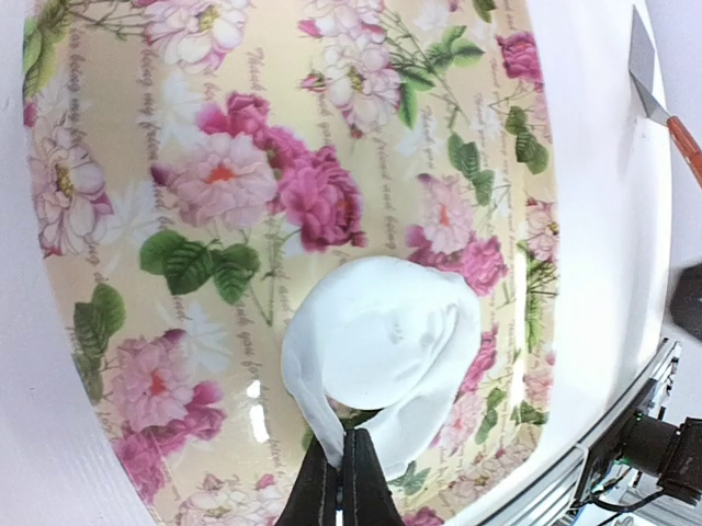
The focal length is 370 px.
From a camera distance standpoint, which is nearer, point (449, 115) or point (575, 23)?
point (449, 115)

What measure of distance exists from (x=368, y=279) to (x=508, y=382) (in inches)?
4.93

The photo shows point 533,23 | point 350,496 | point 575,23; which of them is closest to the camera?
point 350,496

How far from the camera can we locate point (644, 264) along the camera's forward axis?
0.982ft

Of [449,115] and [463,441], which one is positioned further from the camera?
[463,441]

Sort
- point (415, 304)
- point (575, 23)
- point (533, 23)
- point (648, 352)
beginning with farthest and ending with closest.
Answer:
point (648, 352)
point (575, 23)
point (533, 23)
point (415, 304)

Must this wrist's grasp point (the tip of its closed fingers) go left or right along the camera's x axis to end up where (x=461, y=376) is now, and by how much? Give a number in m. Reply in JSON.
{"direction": "right", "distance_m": 0.053}

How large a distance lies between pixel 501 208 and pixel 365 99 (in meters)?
0.086

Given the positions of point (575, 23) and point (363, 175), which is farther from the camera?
point (575, 23)

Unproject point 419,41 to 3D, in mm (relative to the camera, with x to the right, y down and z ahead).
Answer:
(32, -89, 135)

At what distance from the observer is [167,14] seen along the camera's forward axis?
0.092 meters

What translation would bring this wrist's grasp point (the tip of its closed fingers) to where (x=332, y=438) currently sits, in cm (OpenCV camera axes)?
(-0.2, -0.7, -0.9)

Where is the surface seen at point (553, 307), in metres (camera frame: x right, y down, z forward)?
(0.117, 0.028, 0.182)

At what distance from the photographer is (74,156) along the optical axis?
0.283 feet

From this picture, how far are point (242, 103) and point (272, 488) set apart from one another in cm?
14.1

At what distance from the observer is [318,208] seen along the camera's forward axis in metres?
0.122

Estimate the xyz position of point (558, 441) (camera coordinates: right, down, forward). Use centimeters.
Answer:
(18.3, 15.5, 25.1)

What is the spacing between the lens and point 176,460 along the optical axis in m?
0.110

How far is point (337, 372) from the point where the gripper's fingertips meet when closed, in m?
0.033

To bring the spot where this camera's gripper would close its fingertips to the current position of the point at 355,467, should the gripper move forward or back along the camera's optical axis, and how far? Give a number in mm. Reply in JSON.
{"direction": "back", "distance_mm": 21}

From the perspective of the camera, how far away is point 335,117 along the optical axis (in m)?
0.122

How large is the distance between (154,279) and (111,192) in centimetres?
2.9

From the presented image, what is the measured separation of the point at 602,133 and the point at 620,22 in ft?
0.524

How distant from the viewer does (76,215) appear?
8.7cm

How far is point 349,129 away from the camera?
0.124 metres

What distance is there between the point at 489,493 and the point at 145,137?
0.283m

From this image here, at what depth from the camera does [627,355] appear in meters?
0.310
